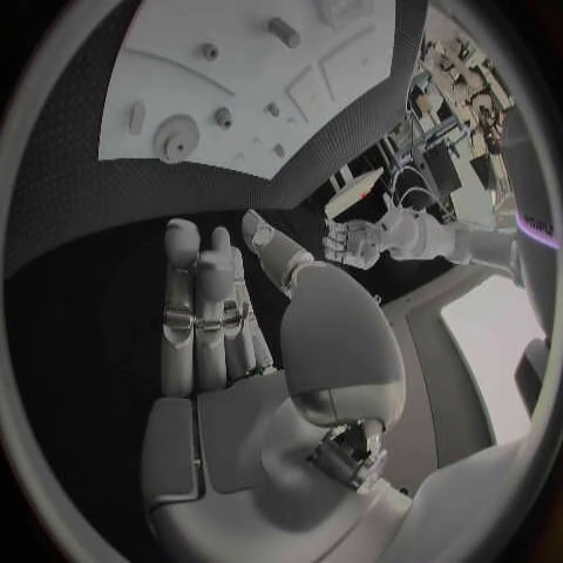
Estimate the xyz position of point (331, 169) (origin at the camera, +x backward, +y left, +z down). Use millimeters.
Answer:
(-590, -233, -381)

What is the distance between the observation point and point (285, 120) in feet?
0.77

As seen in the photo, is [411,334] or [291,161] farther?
[411,334]

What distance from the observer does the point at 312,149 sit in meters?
0.38

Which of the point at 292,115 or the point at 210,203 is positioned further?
the point at 210,203

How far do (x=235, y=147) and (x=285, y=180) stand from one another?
27.0 cm

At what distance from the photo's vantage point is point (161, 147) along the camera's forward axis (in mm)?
136

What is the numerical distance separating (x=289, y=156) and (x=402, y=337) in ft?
8.00

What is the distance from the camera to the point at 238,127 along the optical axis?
20.0 cm

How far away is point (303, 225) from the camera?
1.67 meters

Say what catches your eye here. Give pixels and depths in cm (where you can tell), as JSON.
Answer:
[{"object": "board", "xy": [235, 70]}, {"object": "disc", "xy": [177, 143], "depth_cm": 14.2}]

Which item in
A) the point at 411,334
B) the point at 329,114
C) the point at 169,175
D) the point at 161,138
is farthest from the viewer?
the point at 411,334

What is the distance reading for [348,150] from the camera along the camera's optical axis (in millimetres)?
490

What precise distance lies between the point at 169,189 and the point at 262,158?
199 mm

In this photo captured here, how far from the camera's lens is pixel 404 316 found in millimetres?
2020

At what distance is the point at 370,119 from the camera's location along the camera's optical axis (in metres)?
0.34

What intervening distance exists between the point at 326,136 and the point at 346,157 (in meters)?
0.26

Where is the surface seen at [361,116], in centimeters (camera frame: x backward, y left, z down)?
(-31.2, -23.7, -36.7)
